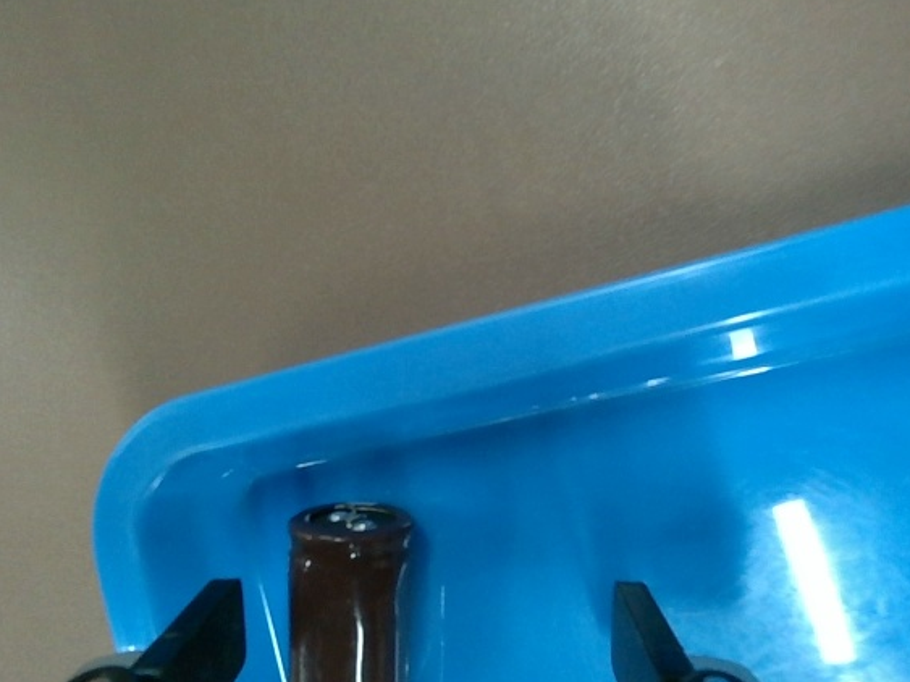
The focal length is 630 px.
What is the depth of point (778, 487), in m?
0.140
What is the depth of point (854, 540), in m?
0.138
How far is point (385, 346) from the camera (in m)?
0.130
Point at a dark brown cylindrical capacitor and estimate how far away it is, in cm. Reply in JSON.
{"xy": [349, 547], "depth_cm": 13.8}
